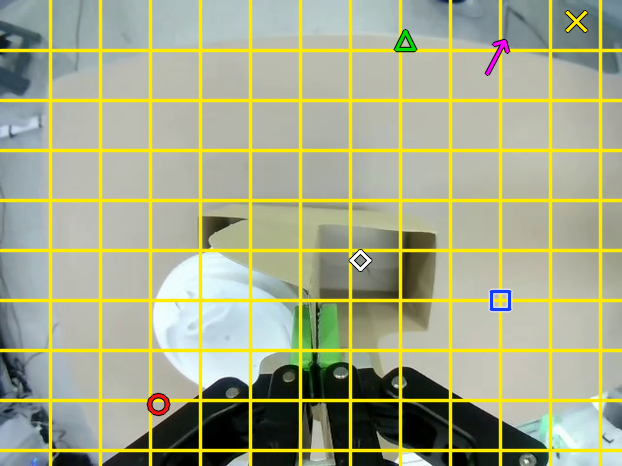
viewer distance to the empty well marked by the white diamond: 431 millimeters
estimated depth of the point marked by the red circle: 449 millimeters
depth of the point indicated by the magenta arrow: 1156 millimeters
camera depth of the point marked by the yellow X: 1156 millimeters
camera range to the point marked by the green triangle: 399 millimeters
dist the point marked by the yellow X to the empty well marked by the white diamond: 1867 millimeters
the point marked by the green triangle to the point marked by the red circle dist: 616 millimeters
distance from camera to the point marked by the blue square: 441 millimeters
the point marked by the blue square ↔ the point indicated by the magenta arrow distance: 1278 millimeters
